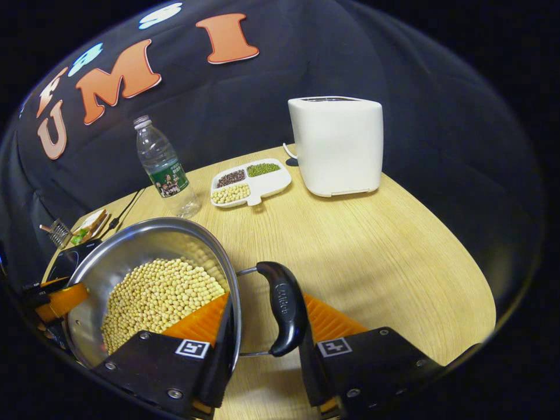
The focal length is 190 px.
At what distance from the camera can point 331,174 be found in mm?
241

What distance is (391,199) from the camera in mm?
249

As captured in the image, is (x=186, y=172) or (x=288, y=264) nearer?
(x=288, y=264)

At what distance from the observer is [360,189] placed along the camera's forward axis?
9.90 inches

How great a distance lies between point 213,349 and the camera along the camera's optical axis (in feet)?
0.20

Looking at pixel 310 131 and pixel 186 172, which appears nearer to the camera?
pixel 310 131

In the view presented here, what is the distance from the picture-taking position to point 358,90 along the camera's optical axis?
458 millimetres

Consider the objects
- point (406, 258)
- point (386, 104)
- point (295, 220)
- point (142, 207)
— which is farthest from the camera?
point (386, 104)

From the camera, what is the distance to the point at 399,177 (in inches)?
24.39

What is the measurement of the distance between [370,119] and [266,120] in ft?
1.36

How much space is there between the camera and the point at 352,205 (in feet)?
0.84

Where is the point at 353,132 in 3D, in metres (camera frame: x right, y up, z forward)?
(0.092, 0.107, 0.200)

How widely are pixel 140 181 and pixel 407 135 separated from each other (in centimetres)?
98.7

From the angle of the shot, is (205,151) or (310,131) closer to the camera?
(310,131)

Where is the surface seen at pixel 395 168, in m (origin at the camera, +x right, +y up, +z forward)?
(0.464, 0.185, 0.621)

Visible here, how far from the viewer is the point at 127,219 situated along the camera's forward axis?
360 millimetres

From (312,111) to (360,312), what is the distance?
0.24 metres

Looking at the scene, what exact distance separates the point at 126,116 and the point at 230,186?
1.651ft

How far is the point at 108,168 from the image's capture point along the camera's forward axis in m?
0.45

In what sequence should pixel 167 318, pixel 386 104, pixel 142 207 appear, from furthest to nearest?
pixel 386 104
pixel 142 207
pixel 167 318

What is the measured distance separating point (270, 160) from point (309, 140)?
0.617 feet

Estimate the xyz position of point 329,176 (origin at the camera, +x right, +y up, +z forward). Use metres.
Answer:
(0.067, 0.051, 0.243)

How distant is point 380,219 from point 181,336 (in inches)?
9.76
